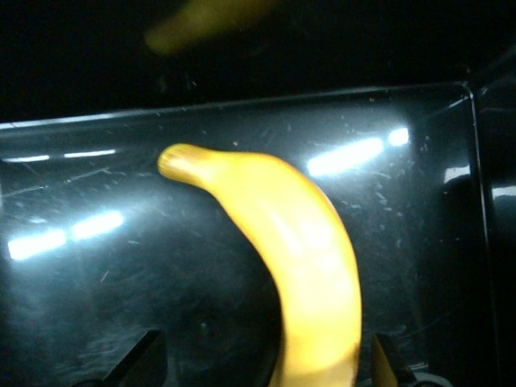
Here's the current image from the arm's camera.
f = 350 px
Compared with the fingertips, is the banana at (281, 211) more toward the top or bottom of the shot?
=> top
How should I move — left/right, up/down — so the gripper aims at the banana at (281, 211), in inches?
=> right: 0.3 inches and up: 2.7 inches
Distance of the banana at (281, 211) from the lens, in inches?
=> approximately 5.5 inches
